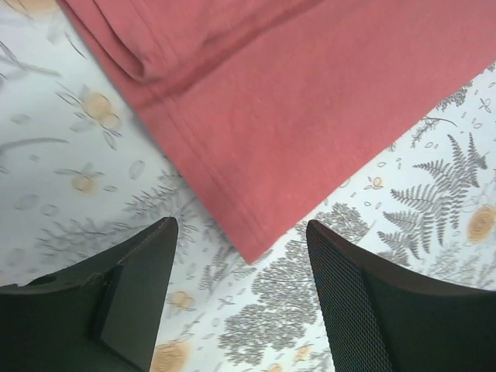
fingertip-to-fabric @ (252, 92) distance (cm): 9
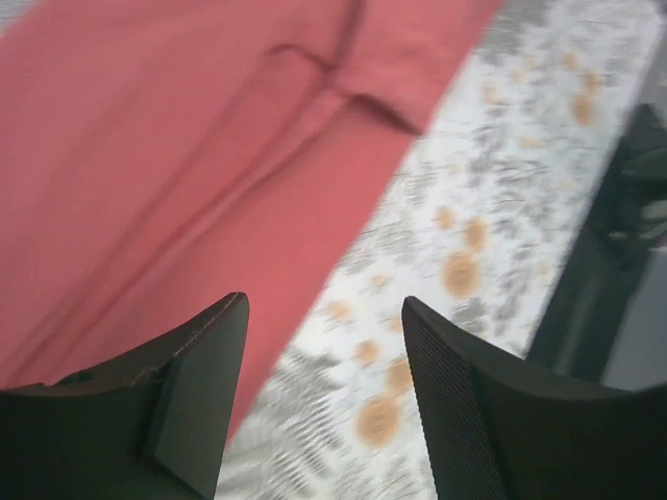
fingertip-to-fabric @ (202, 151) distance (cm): 18
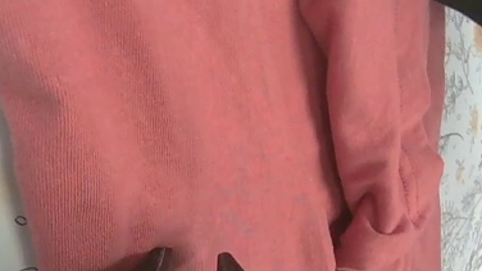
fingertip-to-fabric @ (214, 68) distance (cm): 6
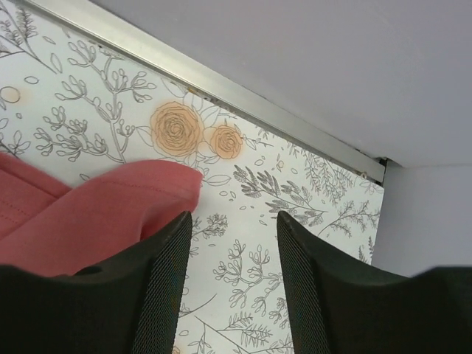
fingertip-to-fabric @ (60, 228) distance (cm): 9
